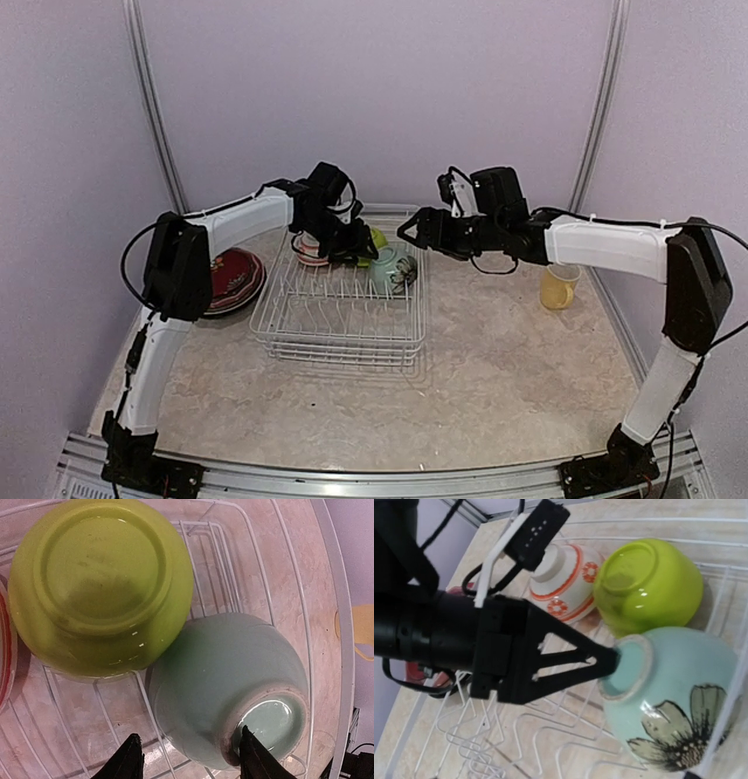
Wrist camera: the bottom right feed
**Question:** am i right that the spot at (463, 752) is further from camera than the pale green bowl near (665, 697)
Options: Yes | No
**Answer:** Yes

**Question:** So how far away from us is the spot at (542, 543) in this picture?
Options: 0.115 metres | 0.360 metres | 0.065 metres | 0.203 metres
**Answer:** 0.203 metres

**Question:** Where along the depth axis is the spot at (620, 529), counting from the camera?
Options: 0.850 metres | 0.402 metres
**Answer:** 0.402 metres

